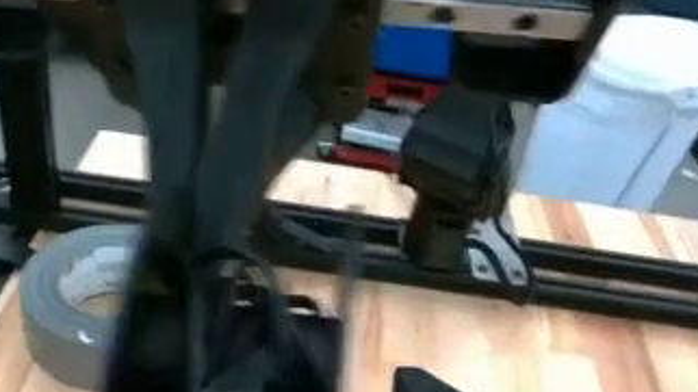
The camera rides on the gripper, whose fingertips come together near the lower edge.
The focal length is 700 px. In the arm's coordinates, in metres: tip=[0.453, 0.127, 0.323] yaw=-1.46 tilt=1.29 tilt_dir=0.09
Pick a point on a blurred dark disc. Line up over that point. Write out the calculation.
Blurred dark disc: pixel (150, 343)
Going straight down, the gripper lands: below the image
Gap right in the image ≈ -0.031 m
Gap up in the image ≈ 0.025 m
Image right, in the arm's axes = (cos(yaw), sin(yaw)) = (cos(-1.46), sin(-1.46)) = (0.111, -0.994)
Image up, in the arm's axes = (-sin(yaw), cos(yaw)) = (0.994, 0.111)
Move = gap right * image right + gap up * image up = -0.031 * (0.111, -0.994) + 0.025 * (0.994, 0.111) = (0.021, 0.034) m
Goal = tip + move = (0.453, 0.127) + (0.021, 0.034) = (0.474, 0.161) m
Length of the move = sqrt(0.021^2 + 0.034^2) = 0.040 m
Lined up to begin with (within 0.02 m)? 0.040 >= 0.02, so no
